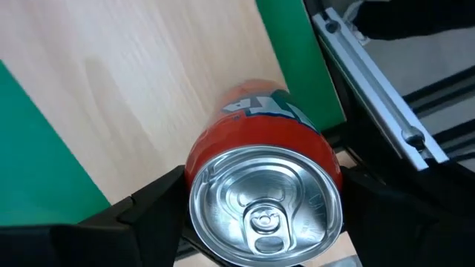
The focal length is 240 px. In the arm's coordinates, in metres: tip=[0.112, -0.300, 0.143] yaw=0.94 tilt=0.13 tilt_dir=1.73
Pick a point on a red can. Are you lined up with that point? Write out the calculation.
Red can: pixel (255, 141)
Going straight down, the gripper lands at: (261, 178)
Offset right in the image ≈ -0.007 m
Offset up in the image ≈ 0.025 m
Image right, in the arm's axes = (cos(yaw), sin(yaw)) = (cos(0.94), sin(0.94)) = (0.590, 0.808)
Image up, in the arm's axes = (-sin(yaw), cos(yaw)) = (-0.808, 0.590)
Move = offset right × image right + offset up × image up = -0.007 × (0.590, 0.808) + 0.025 × (-0.808, 0.590) = (-0.024, 0.009) m
Target = tip + move = (0.112, -0.300) + (-0.024, 0.009) = (0.088, -0.291) m
Distance to move = √((-0.024)² + 0.009²) = 0.026 m
Lined up (within 0.02 m)? 0.026 ≥ 0.02, so no
